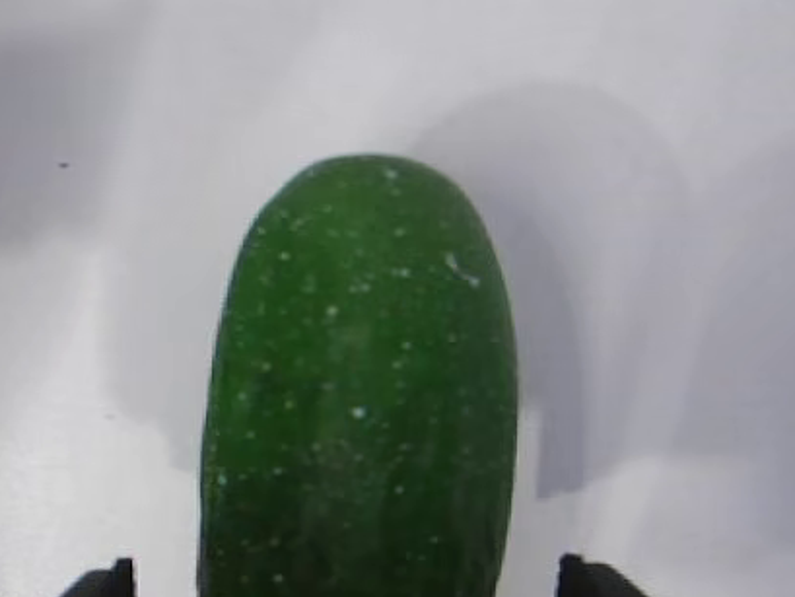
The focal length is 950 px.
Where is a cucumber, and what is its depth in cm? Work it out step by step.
Pixel: (354, 564)
Endpoints: (201, 536), (498, 577)
Span in the image = sqrt((498 - 201)^2 + (577 - 536)^2) = 300 px
True span ≈ 4.0 cm
Distance from the camera = focal length * true span / span in the image = 950 * 4.0 / 300 = 12.7 cm
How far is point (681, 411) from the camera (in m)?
0.154
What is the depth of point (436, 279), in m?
0.121
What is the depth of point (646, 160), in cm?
15.3
